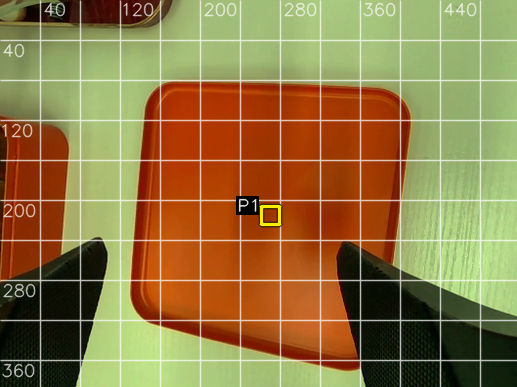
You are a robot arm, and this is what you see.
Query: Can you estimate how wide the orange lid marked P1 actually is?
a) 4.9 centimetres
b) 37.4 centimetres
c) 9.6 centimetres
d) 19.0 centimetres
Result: d)
